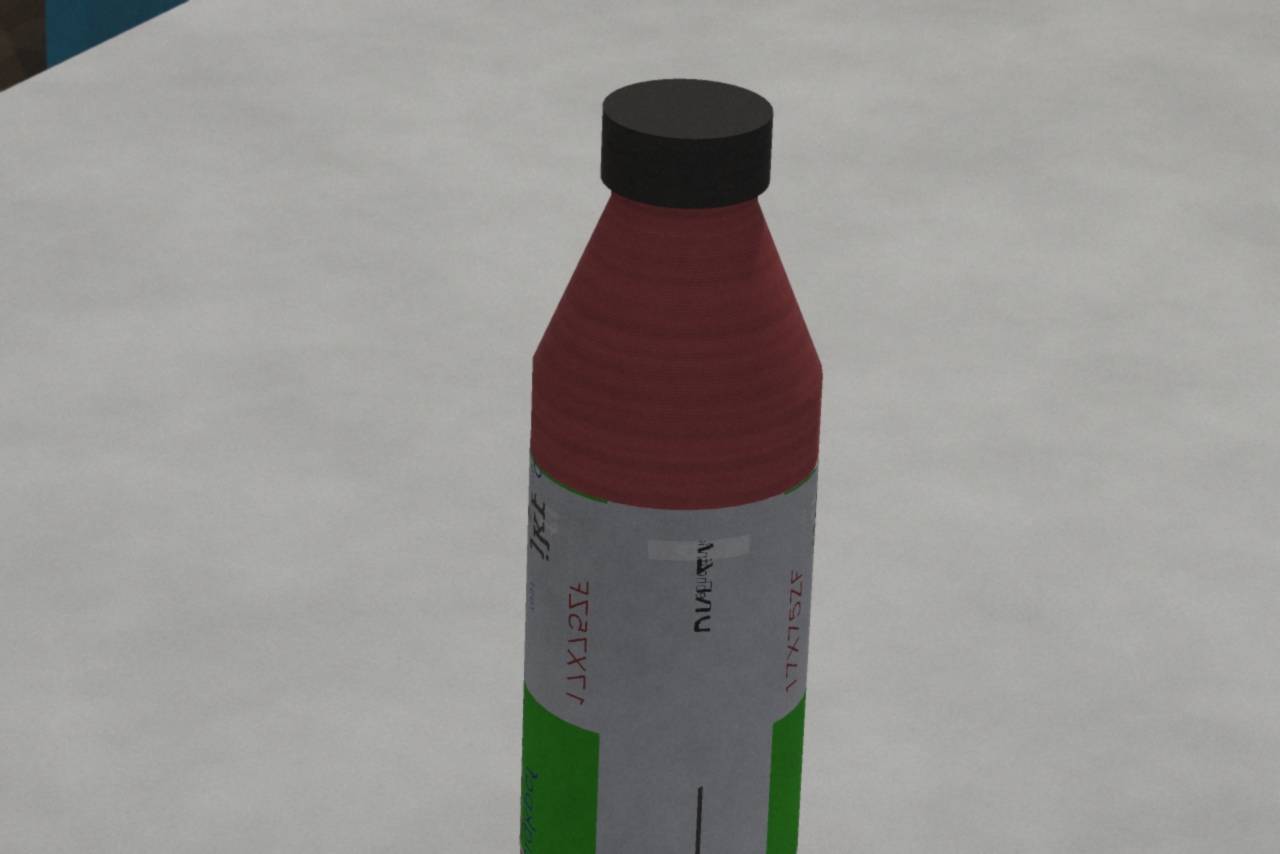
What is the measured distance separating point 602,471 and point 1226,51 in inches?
21.98

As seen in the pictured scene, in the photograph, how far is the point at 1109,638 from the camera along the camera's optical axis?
3.200ft

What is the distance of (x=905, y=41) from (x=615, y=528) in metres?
0.535

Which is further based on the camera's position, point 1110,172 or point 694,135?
point 1110,172

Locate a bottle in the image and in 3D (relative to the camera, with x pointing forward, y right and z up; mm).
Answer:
[671, 502], at (801, 6, -13)

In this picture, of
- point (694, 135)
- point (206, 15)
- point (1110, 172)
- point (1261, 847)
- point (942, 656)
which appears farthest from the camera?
point (206, 15)

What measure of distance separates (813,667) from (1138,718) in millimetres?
69

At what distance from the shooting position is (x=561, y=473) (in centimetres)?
80.9

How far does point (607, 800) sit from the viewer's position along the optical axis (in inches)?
32.59

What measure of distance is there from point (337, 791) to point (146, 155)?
351 millimetres

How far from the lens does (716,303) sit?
0.795 meters

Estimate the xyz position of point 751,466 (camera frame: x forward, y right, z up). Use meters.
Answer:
(0.802, 0.020, -0.007)

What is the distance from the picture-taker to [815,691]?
949 millimetres

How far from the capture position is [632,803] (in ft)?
2.711

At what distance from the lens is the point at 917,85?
128.4 cm

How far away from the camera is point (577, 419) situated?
31.56 inches

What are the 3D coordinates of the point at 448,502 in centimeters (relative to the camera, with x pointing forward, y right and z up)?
(102.6, -4.3, -1.7)

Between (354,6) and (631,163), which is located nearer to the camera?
(631,163)
